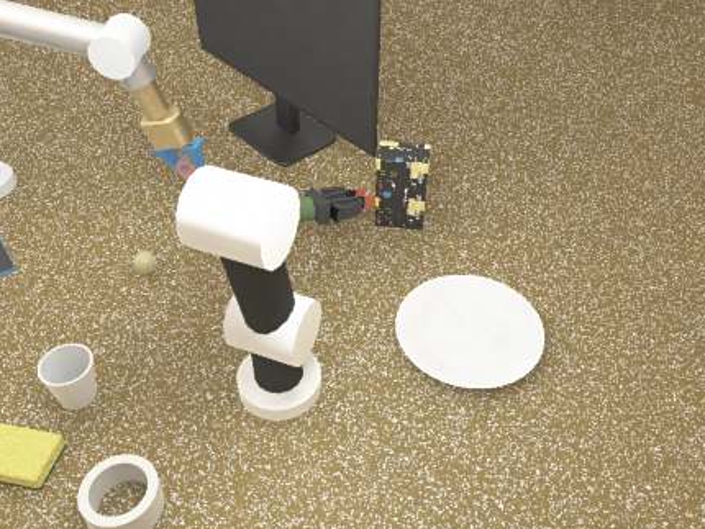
Measure the straight-line distance from the box seen at (x=400, y=184) to the sponge seen at (x=13, y=456). Give it in centimetres. Round it. Leave out the unit.
76
Is the box seen at (x=400, y=184) in front of the spot at (x=430, y=431), as seen from the camera? (Y/N)
N
I'd like the distance from the camera to the cup seen at (x=68, y=369). Give it in centimetres. Round it. Leave out the unit.
110
distance camera the sponge seen at (x=13, y=456)
Give it in centimetres. Round it. Leave out the unit.
100
Would you say the spot at (x=50, y=110) or the spot at (x=441, y=323) is farther from the camera?
spot at (x=50, y=110)
depth of the spot at (x=451, y=372)
Give it in centimetres. Round it. Leave out the unit.
112
At what distance from the camera does the spot at (x=699, y=482) appear? Give it in centimetres. Round it. Leave out the unit.
100
Tell me how far it is between the spot at (x=50, y=110) and the cup seen at (x=68, y=369). Give it in centimetres. Round it. Leave out the unit.
84
